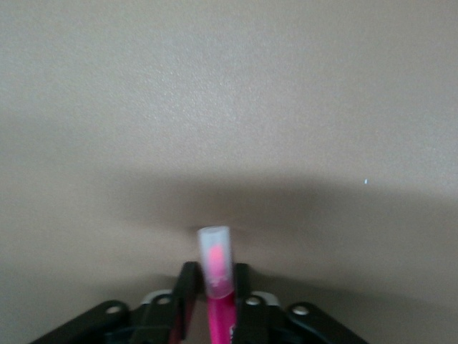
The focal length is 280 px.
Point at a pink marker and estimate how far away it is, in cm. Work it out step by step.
Location: (213, 238)
Opposite edges: (205, 286), (232, 283)
Apparent size = √((232 - 205)² + (286 - 283)²) = 27 px
Physical size ≈ 1.4 cm
Distance = focal length · physical size / apparent size = 280 · 1.4 / 27 = 14.5 cm
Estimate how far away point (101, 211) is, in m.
0.152
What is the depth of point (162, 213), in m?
0.151
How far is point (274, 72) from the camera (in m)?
0.142
